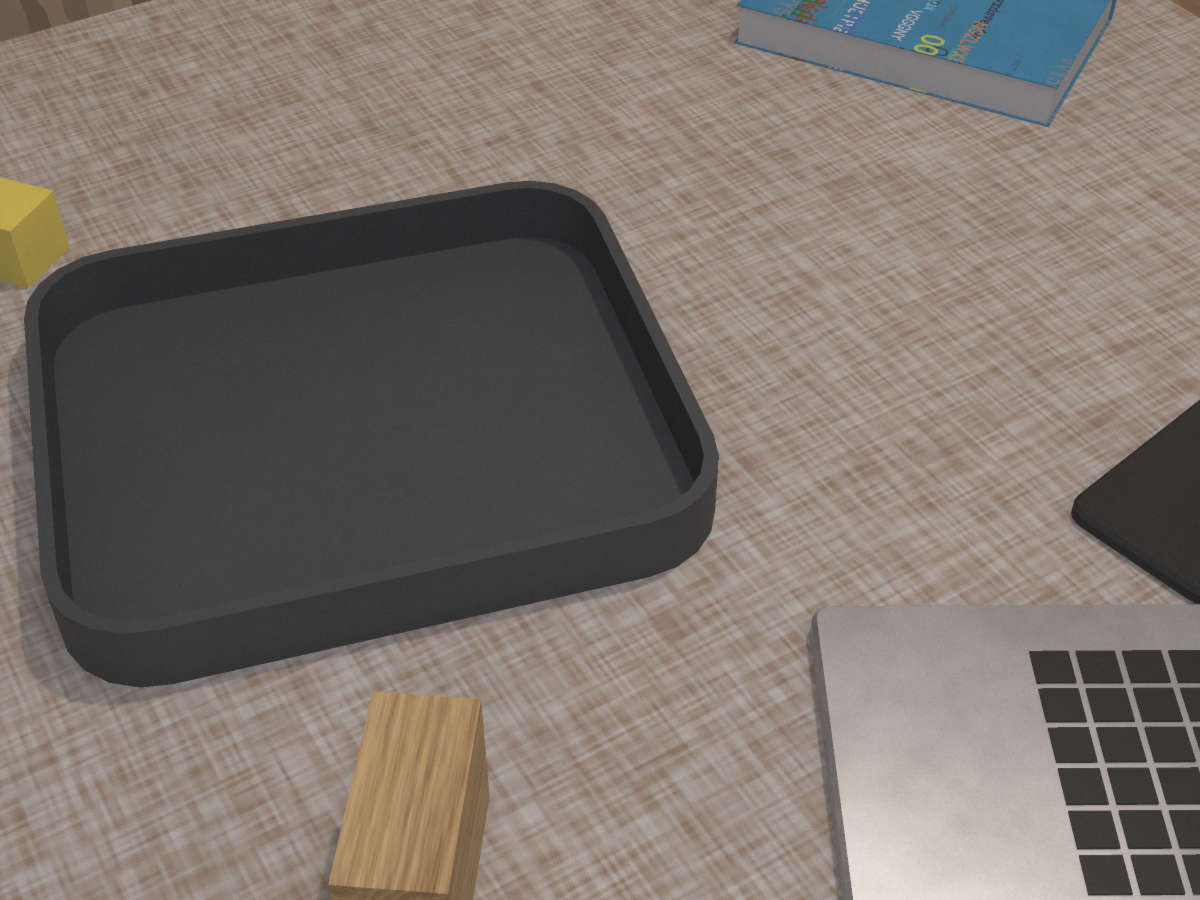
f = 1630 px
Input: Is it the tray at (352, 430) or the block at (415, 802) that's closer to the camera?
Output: block
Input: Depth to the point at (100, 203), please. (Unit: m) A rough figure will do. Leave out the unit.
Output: 0.91
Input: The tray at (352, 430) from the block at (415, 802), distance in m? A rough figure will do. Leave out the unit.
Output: 0.26
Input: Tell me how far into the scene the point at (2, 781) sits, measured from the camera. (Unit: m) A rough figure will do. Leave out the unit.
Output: 0.64
